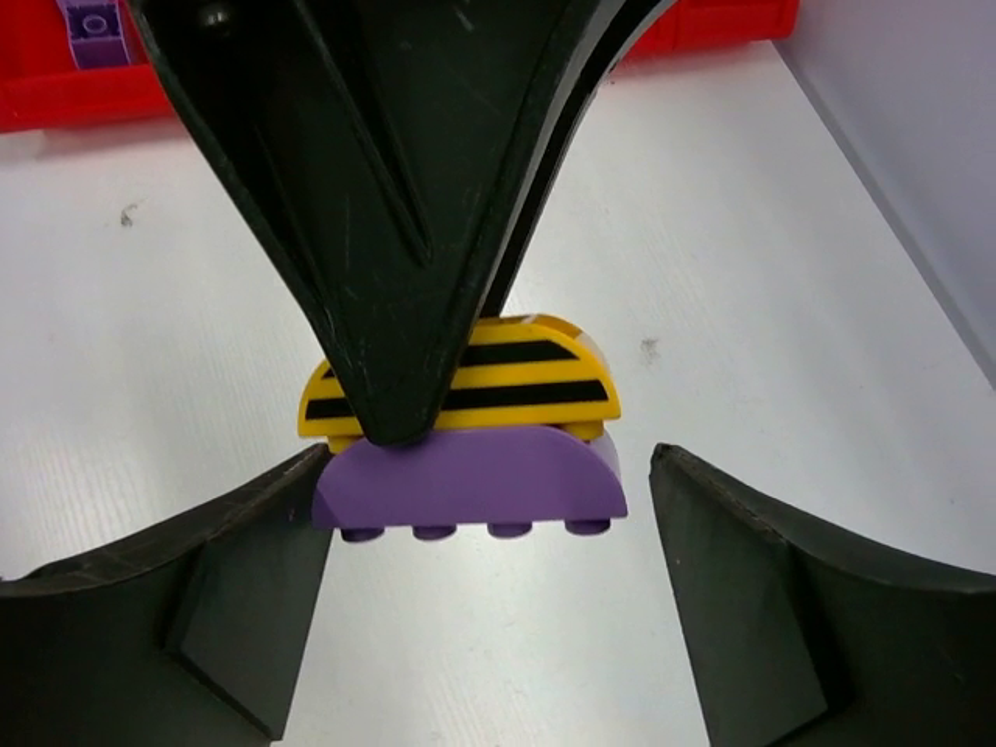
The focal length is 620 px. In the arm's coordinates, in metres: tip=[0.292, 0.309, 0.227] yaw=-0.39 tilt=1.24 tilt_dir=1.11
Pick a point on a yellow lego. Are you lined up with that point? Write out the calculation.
Yellow lego: at (514, 374)
Where the gripper would land, going straight down: (492, 456)
Error right in the picture ≈ -0.004 m
Error up in the picture ≈ 0.006 m
Picture right, in the arm's axes = (cos(yaw), sin(yaw)) = (cos(-0.39), sin(-0.39)) = (0.925, -0.380)
Picture up, in the arm's axes = (-sin(yaw), cos(yaw)) = (0.380, 0.925)
Move = error right · picture right + error up · picture up = -0.004 · (0.925, -0.380) + 0.006 · (0.380, 0.925) = (-0.001, 0.007) m
Goal = tip + move = (0.292, 0.309) + (-0.001, 0.007) = (0.291, 0.316) m
Distance to move = √((-0.001)² + 0.007²) = 0.007 m
Lined up (within 0.02 m)? 0.007 < 0.02, so yes
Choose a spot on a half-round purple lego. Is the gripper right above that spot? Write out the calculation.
Half-round purple lego: at (467, 480)
Where the gripper would land, going straight down: (492, 456)
Error right in the picture ≈ -0.009 m
Error up in the picture ≈ -0.011 m
Picture right, in the arm's axes = (cos(yaw), sin(yaw)) = (cos(-0.39), sin(-0.39)) = (0.925, -0.380)
Picture up, in the arm's axes = (-sin(yaw), cos(yaw)) = (0.380, 0.925)
Move = error right · picture right + error up · picture up = -0.009 · (0.925, -0.380) + (-0.011) · (0.380, 0.925) = (-0.013, -0.007) m
Goal = tip + move = (0.292, 0.309) + (-0.013, -0.007) = (0.279, 0.302) m
Distance to move = √((-0.013)² + (-0.007)²) = 0.015 m
Lined up (within 0.02 m)? 0.015 < 0.02, so yes
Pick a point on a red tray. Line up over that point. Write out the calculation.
Red tray: at (94, 94)
Where the gripper would land, going straight down: (492, 456)
Error right in the picture ≈ -0.218 m
Error up in the picture ≈ 0.264 m
Picture right, in the arm's axes = (cos(yaw), sin(yaw)) = (cos(-0.39), sin(-0.39)) = (0.925, -0.380)
Picture up, in the arm's axes = (-sin(yaw), cos(yaw)) = (0.380, 0.925)
Move = error right · picture right + error up · picture up = -0.218 · (0.925, -0.380) + 0.264 · (0.380, 0.925) = (-0.101, 0.327) m
Goal = tip + move = (0.292, 0.309) + (-0.101, 0.327) = (0.191, 0.636) m
Distance to move = √((-0.101)² + 0.327²) = 0.342 m
Already lined up (within 0.02 m)? 0.342 ≥ 0.02, so no
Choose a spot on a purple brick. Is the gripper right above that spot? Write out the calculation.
Purple brick: at (91, 28)
Where the gripper would land, going straight down: (492, 456)
Error right in the picture ≈ -0.228 m
Error up in the picture ≈ 0.313 m
Picture right, in the arm's axes = (cos(yaw), sin(yaw)) = (cos(-0.39), sin(-0.39)) = (0.925, -0.380)
Picture up, in the arm's axes = (-sin(yaw), cos(yaw)) = (0.380, 0.925)
Move = error right · picture right + error up · picture up = -0.228 · (0.925, -0.380) + 0.313 · (0.380, 0.925) = (-0.092, 0.376) m
Goal = tip + move = (0.292, 0.309) + (-0.092, 0.376) = (0.200, 0.685) m
Distance to move = √((-0.092)² + 0.376²) = 0.387 m
Lined up (within 0.02 m)? 0.387 ≥ 0.02, so no
